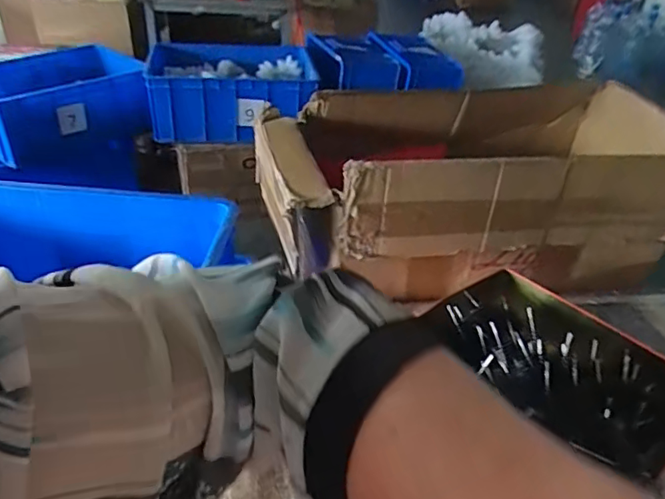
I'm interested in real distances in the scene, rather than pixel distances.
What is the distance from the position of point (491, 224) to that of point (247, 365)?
0.503 metres

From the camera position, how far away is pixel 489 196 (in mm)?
616

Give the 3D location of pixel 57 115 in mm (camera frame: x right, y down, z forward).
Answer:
(-960, -468, 1851)

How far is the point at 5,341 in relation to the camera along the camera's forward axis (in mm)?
159

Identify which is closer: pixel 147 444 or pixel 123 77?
pixel 147 444

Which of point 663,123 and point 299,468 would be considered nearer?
point 299,468

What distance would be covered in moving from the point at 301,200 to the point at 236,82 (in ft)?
4.599

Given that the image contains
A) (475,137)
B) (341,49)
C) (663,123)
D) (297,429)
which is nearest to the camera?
(297,429)

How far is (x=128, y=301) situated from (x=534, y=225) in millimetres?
570

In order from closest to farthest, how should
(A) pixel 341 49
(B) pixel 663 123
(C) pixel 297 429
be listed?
1. (C) pixel 297 429
2. (B) pixel 663 123
3. (A) pixel 341 49

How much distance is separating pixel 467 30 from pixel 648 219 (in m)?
2.100

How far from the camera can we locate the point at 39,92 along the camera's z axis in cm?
180.6

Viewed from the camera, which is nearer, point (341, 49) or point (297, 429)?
point (297, 429)

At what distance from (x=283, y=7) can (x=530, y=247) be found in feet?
6.727

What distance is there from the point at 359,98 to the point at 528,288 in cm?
35.3

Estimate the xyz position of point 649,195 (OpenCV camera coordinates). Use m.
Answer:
(0.391, -0.067, 0.660)

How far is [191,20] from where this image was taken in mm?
2156

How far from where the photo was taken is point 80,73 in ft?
6.246

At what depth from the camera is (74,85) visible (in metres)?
1.895

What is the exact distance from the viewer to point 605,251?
2.369ft

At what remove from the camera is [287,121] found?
75.4 centimetres

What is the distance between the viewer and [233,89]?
1873 mm

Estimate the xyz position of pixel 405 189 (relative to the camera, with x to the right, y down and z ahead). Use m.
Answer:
(0.081, -0.067, 0.596)
